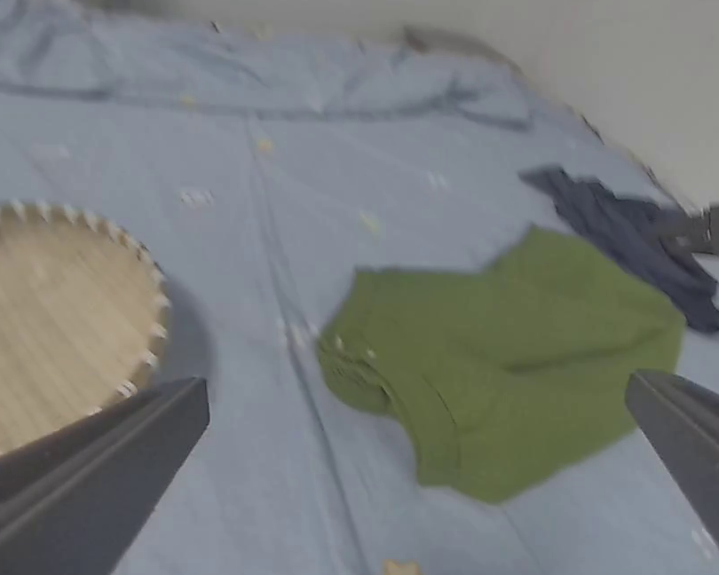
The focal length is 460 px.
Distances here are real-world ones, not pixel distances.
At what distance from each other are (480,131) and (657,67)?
1.833ft

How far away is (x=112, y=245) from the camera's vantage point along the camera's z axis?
0.407 meters

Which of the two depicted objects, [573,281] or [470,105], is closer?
[573,281]

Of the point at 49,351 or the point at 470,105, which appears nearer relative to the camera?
the point at 49,351

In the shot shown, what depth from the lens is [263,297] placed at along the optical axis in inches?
19.14

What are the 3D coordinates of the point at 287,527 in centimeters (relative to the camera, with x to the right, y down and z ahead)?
(-5.4, 17.7, 33.3)

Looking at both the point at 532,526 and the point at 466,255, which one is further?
the point at 466,255

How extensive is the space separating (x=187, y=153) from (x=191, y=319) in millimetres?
315

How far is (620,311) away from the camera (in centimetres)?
56.7

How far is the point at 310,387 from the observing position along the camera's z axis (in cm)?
42.5

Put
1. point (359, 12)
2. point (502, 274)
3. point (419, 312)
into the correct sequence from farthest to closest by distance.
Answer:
point (359, 12)
point (502, 274)
point (419, 312)

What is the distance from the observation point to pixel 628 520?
37.4 centimetres

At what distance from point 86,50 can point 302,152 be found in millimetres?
474

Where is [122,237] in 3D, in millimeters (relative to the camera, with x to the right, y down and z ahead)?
(-214, -37, 397)

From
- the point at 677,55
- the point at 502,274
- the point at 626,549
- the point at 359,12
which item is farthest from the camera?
the point at 359,12

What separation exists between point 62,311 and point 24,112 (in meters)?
0.431

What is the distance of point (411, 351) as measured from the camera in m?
0.432

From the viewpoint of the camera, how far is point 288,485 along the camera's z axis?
35.7 centimetres

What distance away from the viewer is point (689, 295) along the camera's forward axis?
0.617m

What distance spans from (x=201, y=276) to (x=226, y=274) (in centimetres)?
2.7

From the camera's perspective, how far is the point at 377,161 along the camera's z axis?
76.0 cm

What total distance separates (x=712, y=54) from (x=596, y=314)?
2.736 feet

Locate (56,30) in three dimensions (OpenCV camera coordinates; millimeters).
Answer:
(-630, -468, 743)
